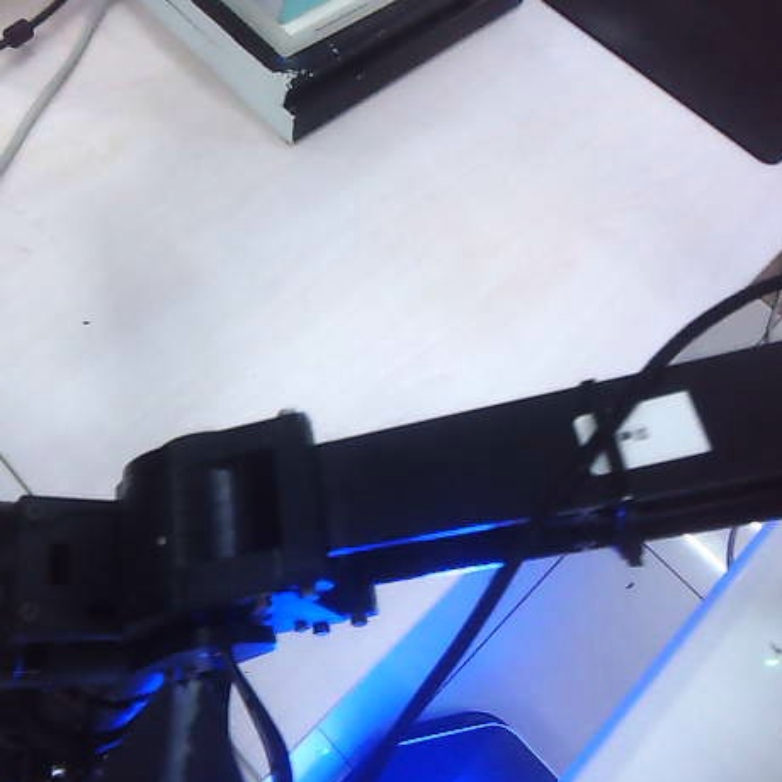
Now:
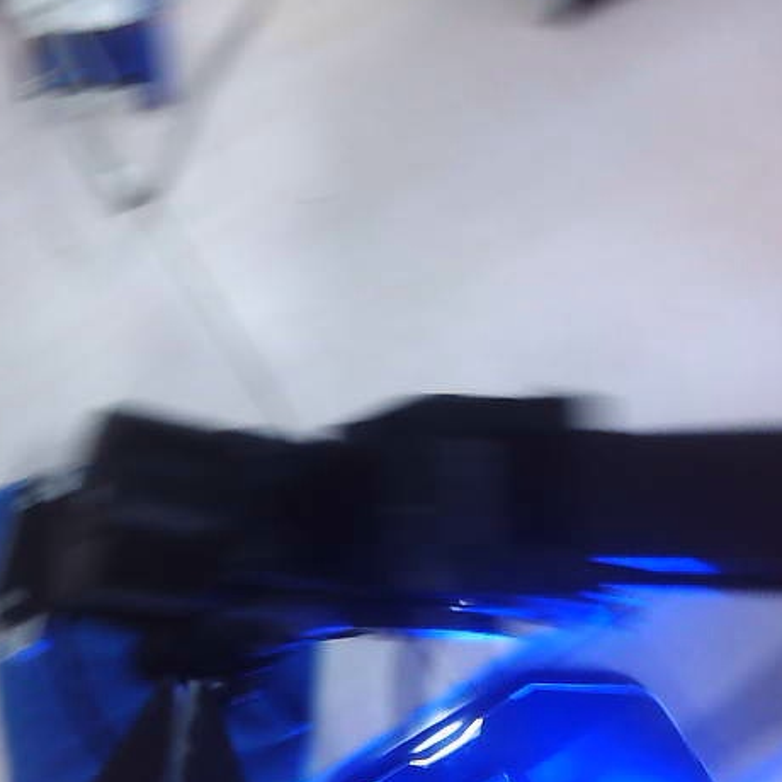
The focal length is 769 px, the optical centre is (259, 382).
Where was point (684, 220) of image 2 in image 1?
[420, 296]
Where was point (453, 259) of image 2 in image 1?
[226, 356]
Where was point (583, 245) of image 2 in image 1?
[339, 329]
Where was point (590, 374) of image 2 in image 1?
hidden
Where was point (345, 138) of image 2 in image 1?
[113, 258]
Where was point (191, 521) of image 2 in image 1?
moved
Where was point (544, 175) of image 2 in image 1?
[297, 271]
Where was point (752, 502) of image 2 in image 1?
moved
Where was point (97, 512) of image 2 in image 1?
moved
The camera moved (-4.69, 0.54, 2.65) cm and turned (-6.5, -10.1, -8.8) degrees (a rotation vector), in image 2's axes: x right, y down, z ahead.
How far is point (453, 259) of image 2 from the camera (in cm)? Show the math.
In image 1: (226, 356)
Lens distortion: small
With the camera's turn undone = (226, 356) rotated by (6.5, 10.1, 8.8) degrees = (373, 273)
Disparity in x = 373 - 453 = -80 px
Pixels from centre = 373 - 259 = 114 px
Depth = (focal length * move right - pixels from centre * move ahead) / disparity = (769 * (-4.69) - 114 * 2.65) / (-80) = (-3606.61 - 302.1) / (-80) = -3908.71 / (-80) = 48.9 cm
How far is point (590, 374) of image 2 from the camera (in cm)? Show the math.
In image 1: hidden, so can't triangulate
Depth by eye: about 47.0 cm
